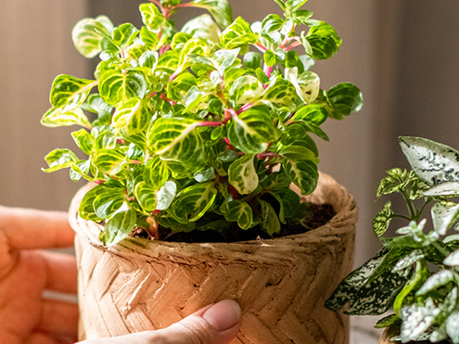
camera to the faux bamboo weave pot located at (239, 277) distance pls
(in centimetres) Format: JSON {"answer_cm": 60.8}
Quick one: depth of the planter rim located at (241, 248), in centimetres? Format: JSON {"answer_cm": 60.3}
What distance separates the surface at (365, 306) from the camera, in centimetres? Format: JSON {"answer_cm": 59.3}
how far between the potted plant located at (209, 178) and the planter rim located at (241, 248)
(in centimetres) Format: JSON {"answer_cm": 3.8}
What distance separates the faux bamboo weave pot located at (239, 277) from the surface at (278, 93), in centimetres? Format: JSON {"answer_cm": 9.5}
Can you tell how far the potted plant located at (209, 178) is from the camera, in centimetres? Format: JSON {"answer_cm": 60.1}
